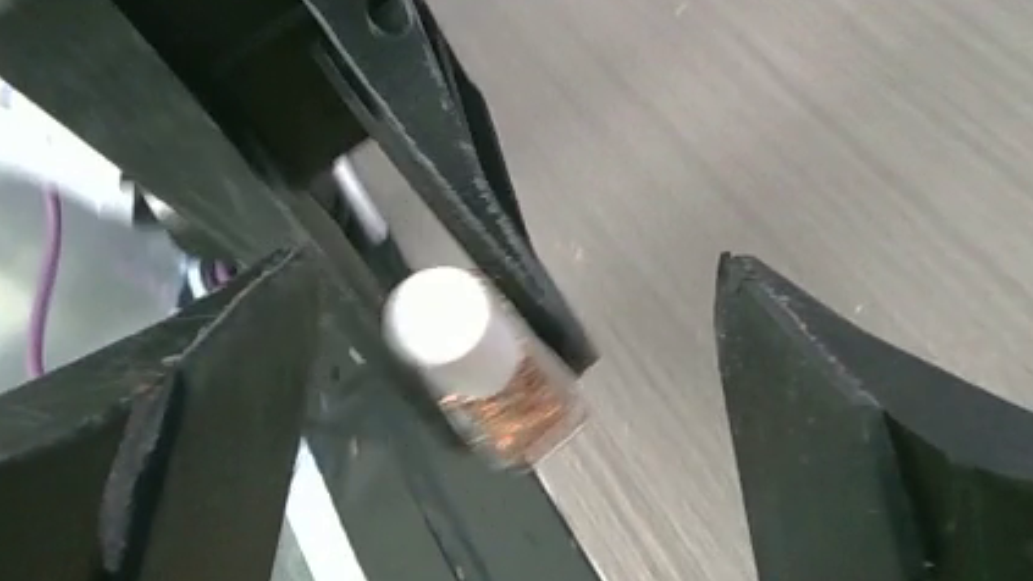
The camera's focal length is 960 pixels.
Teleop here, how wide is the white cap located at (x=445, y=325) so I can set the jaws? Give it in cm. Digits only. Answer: 1.6
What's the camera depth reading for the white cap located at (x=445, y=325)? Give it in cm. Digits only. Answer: 14.8
